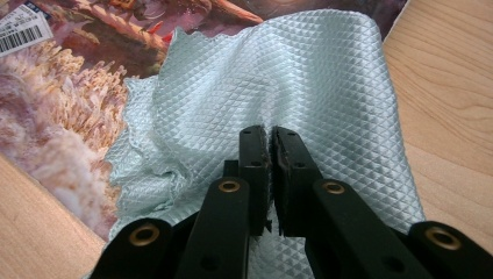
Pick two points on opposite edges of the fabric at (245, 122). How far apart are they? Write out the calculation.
True span ≈ 10.2 cm
Edges: (128, 126), (397, 119)
Apparent span = √((397 − 128)² + (126 − 119)²) = 269 px
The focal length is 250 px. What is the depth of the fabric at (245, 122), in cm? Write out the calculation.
Depth = focal length × true span ÷ apparent span = 250 × 10.2 ÷ 269 = 9.5 cm
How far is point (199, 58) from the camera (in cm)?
10.3
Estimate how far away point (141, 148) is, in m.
0.10
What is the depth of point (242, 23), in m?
0.14
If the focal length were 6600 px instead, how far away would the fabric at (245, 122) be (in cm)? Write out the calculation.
Depth = focal length × true span ÷ apparent span = 6600 × 10.2 ÷ 269 = 250.3 cm
